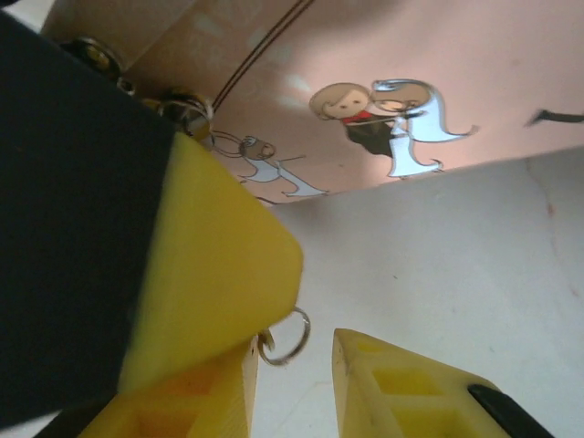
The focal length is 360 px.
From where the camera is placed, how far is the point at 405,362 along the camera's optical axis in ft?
0.238

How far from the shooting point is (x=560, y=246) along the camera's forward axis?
97 mm

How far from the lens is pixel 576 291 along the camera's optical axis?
0.093 metres

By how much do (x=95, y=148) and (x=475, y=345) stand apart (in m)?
0.112

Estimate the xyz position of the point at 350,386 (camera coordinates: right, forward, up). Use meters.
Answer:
(0.012, 0.069, -0.032)

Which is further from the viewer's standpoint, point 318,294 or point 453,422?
point 318,294

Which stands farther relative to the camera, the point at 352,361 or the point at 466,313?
the point at 466,313

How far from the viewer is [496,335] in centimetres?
10.3

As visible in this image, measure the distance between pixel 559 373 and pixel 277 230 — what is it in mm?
85

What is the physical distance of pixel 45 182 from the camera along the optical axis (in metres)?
0.039

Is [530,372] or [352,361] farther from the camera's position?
[530,372]

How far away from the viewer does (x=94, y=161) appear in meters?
0.043

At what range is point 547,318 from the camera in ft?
0.314

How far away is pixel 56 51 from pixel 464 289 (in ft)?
0.381

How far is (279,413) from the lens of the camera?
0.503 feet

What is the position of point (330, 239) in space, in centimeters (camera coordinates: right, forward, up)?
(1.7, 15.3, -0.9)
